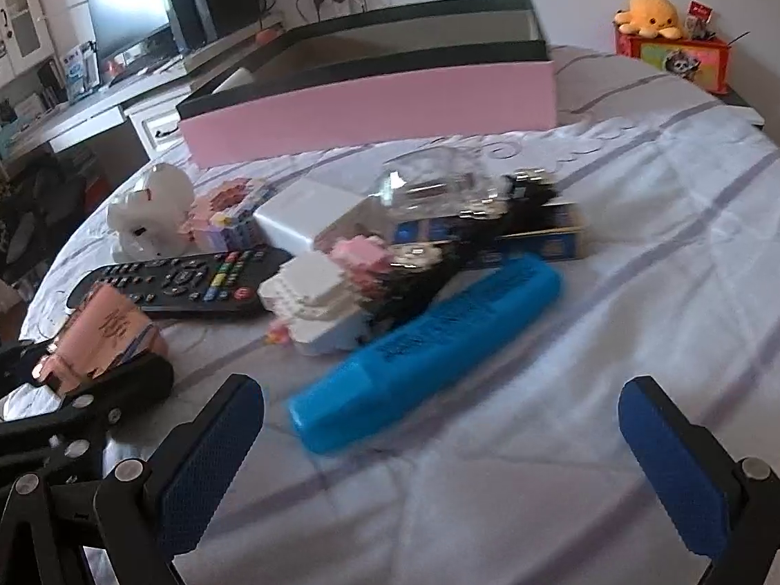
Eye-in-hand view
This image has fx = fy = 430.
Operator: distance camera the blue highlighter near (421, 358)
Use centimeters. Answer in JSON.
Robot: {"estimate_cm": 12}
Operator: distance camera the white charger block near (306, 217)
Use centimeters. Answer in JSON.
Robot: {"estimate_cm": 18}
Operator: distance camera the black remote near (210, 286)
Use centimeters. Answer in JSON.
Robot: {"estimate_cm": 17}
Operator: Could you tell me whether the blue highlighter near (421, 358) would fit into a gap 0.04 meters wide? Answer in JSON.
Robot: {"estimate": true}
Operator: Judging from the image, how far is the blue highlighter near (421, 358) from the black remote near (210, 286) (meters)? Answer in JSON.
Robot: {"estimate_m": 0.11}
